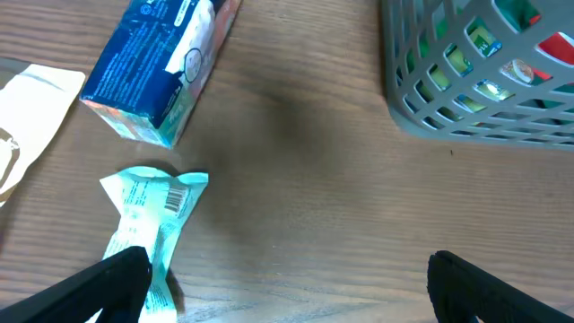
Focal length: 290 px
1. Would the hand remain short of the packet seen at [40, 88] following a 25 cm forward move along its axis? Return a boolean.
false
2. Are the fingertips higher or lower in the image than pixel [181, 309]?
higher
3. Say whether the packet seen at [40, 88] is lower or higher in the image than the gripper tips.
higher
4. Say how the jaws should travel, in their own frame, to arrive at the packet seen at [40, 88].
21.4 cm left, 2.0 cm up, 18.0 cm forward
